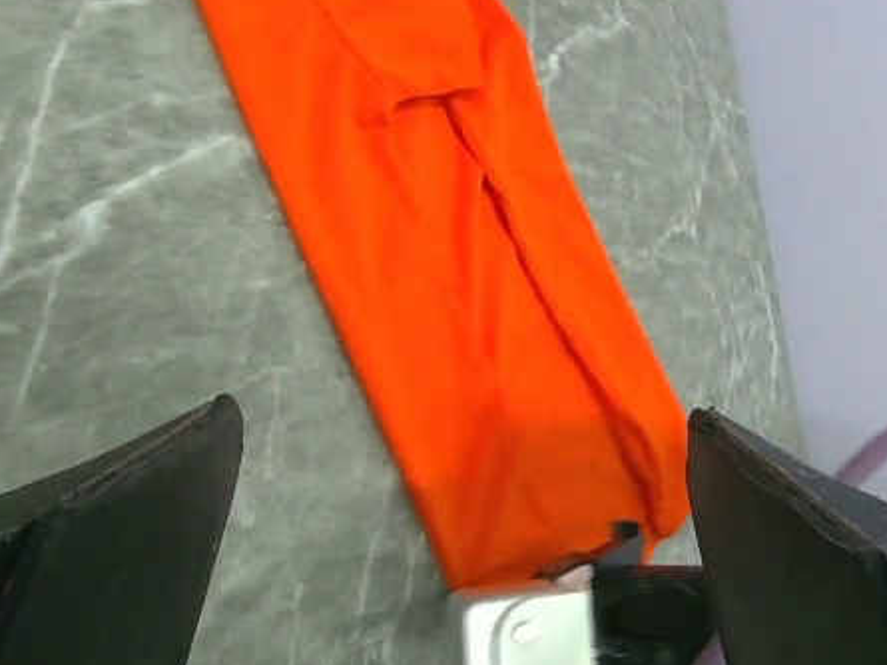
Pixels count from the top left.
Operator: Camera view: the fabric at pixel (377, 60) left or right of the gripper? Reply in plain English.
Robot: The fabric at pixel (377, 60) is positioned to the gripper's left.
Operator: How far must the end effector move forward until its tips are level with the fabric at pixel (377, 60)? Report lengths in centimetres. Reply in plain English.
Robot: For the fingertips to be even with the fabric at pixel (377, 60), the arm must advance 30.7 cm.
